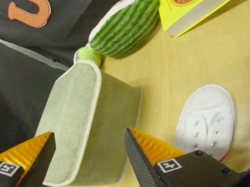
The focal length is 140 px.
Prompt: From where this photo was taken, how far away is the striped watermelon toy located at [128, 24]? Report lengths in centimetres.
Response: 33.1 centimetres

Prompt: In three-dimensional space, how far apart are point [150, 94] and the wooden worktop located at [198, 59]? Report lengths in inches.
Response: 5.5 inches

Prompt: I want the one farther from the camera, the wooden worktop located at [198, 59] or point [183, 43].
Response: point [183, 43]

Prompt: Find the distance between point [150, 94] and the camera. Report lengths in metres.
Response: 0.326 metres

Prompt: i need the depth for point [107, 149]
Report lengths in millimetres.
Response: 229 millimetres

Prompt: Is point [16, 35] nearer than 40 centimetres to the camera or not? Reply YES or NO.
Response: NO

